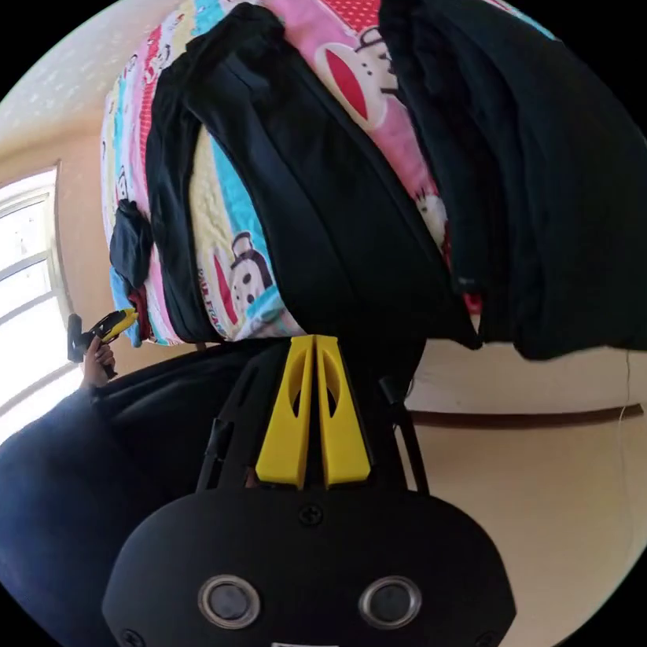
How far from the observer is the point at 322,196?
0.257 meters

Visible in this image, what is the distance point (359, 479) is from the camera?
0.181ft

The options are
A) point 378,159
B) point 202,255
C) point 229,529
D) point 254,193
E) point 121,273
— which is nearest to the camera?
point 229,529

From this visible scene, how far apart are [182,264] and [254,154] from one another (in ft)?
1.025

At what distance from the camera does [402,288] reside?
246mm

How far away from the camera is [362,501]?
4.3cm

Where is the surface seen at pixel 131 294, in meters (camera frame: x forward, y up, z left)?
(0.614, 0.123, 0.694)

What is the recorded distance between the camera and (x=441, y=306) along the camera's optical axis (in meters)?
0.230

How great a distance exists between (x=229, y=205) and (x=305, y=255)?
195 millimetres

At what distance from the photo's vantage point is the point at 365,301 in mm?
273

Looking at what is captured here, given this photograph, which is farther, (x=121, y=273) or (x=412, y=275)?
(x=121, y=273)

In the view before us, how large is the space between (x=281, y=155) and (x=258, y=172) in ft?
0.170

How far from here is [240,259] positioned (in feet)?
1.216

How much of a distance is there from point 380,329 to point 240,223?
11.38 inches

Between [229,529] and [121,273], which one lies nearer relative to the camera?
[229,529]

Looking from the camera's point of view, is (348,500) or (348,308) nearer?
(348,500)

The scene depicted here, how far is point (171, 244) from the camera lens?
0.462m

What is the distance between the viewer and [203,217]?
15.21 inches

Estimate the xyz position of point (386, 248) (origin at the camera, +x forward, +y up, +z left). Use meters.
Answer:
(0.241, 0.087, -0.072)

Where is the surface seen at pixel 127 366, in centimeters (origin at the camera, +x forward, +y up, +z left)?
(120.2, -28.5, 143.8)

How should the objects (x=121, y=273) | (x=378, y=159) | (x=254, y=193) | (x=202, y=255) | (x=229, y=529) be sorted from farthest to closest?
1. (x=121, y=273)
2. (x=202, y=255)
3. (x=254, y=193)
4. (x=378, y=159)
5. (x=229, y=529)

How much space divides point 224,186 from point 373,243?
0.297m

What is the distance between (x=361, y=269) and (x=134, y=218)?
751mm
